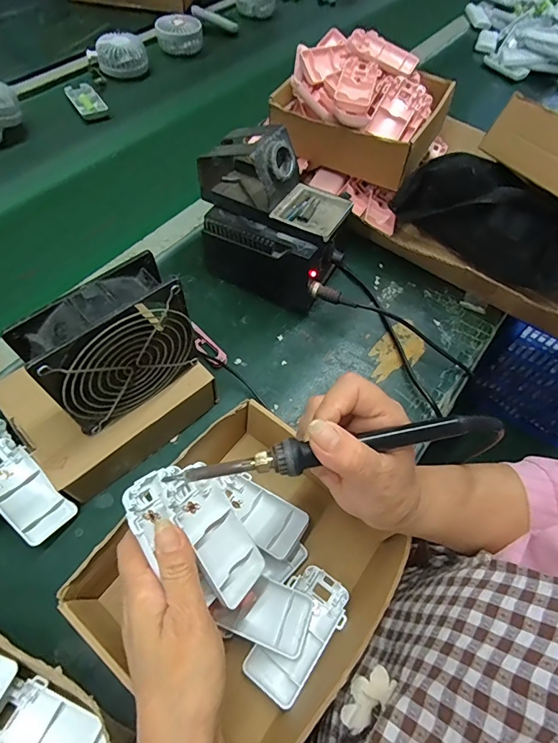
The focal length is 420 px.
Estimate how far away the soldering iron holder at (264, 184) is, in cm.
46.1
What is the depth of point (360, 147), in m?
0.548
